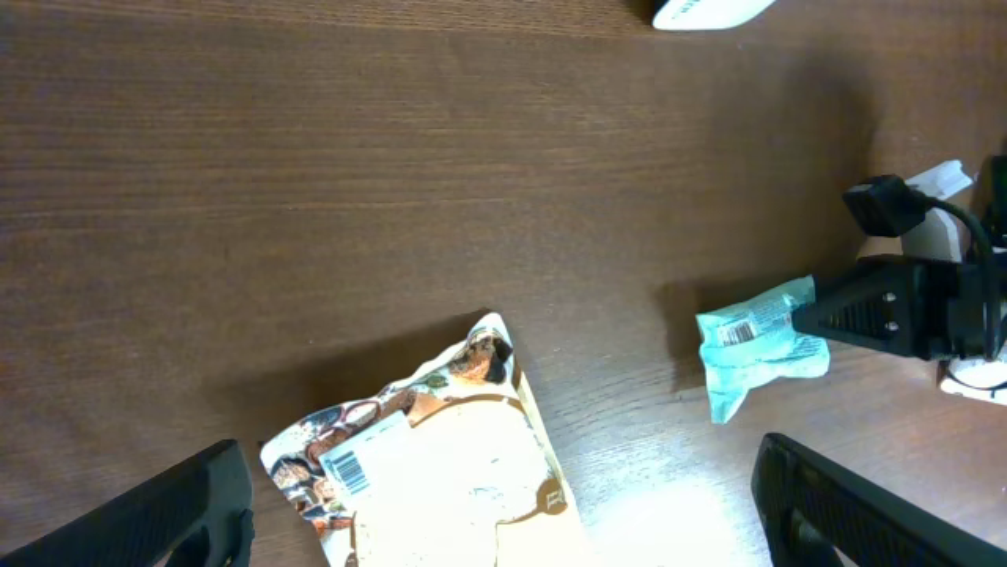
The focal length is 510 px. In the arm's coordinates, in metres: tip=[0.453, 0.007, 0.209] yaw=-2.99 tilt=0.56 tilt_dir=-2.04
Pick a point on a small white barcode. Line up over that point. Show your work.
Small white barcode: at (348, 465)
Spot straight below the gripper: (376, 336)
Offset right in the picture: about -0.017 m
Offset up in the picture: about -0.064 m
Picture right, in the arm's axes = (cos(yaw), sin(yaw)) = (cos(-2.99), sin(-2.99)) = (-0.989, -0.151)
Picture up, in the arm's axes = (-sin(yaw), cos(yaw)) = (0.151, -0.989)
Move = offset right * picture right + offset up * picture up = -0.017 * (-0.989, -0.151) + (-0.064) * (0.151, -0.989) = (0.007, 0.066) m
Target = tip + move = (0.453, 0.007) + (0.007, 0.066) = (0.460, 0.073) m
Length of the move = sqrt(0.007^2 + 0.066^2) = 0.066 m
Lined up already (within 0.02 m)? 0.066 >= 0.02, so no
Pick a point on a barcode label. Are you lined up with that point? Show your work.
Barcode label: at (740, 333)
Spot straight below the gripper: (376, 336)
Offset right in the picture: about 0.254 m
Offset up in the picture: about -0.002 m
Picture right, in the arm's axes = (cos(yaw), sin(yaw)) = (cos(-2.99), sin(-2.99)) = (-0.989, -0.151)
Picture up, in the arm's axes = (-sin(yaw), cos(yaw)) = (0.151, -0.989)
Move = offset right * picture right + offset up * picture up = 0.254 * (-0.989, -0.151) + (-0.002) * (0.151, -0.989) = (-0.252, -0.036) m
Target = tip + move = (0.453, 0.007) + (-0.252, -0.036) = (0.201, -0.029) m
Length of the move = sqrt((-0.252)^2 + (-0.036)^2) = 0.255 m
Lined up (within 0.02 m)? 0.255 >= 0.02, so no
